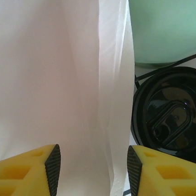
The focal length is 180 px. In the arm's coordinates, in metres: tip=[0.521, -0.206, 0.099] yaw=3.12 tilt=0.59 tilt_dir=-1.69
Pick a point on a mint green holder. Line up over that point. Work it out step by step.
Mint green holder: at (176, 18)
Where the gripper would land: (91, 144)
Error right in the image ≈ 0.038 m
Error up in the image ≈ 0.064 m
Image right, in the arm's axes = (cos(yaw), sin(yaw)) = (cos(3.12), sin(3.12)) = (-1.000, 0.022)
Image up, in the arm's axes = (-sin(yaw), cos(yaw)) = (-0.022, -1.000)
Move = error right × image right + error up × image up = 0.038 × (-1.000, 0.022) + 0.064 × (-0.022, -1.000) = (-0.039, -0.063) m
New position = tip + move = (0.521, -0.206) + (-0.039, -0.063) = (0.482, -0.269) m
Distance to move = √((-0.039)² + (-0.063)²) = 0.074 m
Lined up before the move (within 0.02 m)? 0.074 ≥ 0.02, so no
